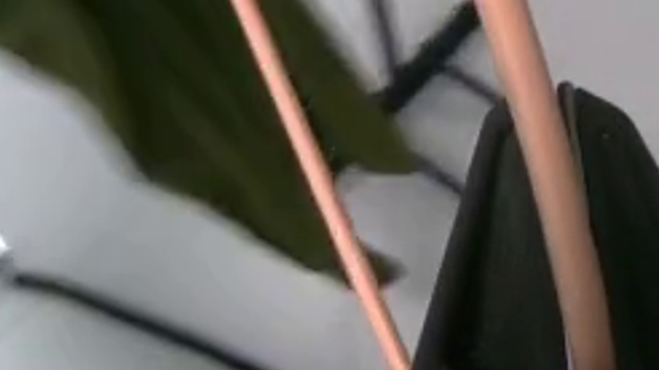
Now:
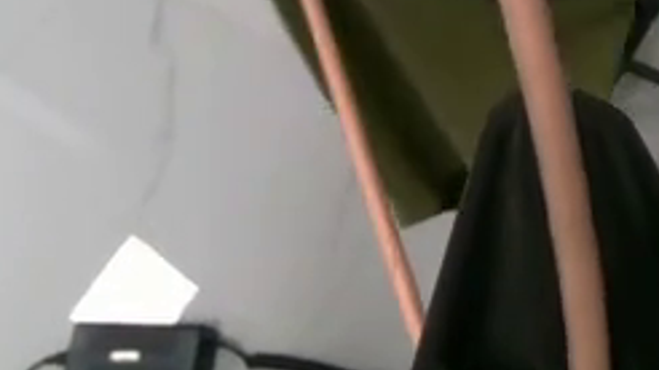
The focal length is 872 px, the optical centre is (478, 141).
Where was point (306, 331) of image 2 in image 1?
[79, 260]
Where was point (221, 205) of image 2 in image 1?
[22, 122]
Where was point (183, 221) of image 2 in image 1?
out of view
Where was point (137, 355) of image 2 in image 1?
out of view
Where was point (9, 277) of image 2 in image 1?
out of view
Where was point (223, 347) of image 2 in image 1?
out of view
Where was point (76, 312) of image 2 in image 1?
out of view
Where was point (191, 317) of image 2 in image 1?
out of view
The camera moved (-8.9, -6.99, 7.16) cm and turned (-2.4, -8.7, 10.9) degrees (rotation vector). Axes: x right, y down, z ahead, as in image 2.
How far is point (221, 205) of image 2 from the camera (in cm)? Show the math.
Same point in image 1: (22, 122)
Lens distortion: small
Corrected for the turn = (22, 122) rotated by (2.4, 8.7, -10.9) degrees = (180, 157)
Disparity in y = 157 - 205 = -48 px
Pixels from centre = 157 - 141 = 16 px
Depth = (focal length * move down - pixels from centre * move ahead) / disparity = (872 * (-6.99) - 16 * 7.16) / (-48) = (-6095.28 - 114.56) / (-48) = -6209.84 / (-48) = 129.4 cm
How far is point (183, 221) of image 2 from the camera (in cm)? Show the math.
Same point in image 1: out of view, so can't triangulate
Depth ~ 129.7 cm
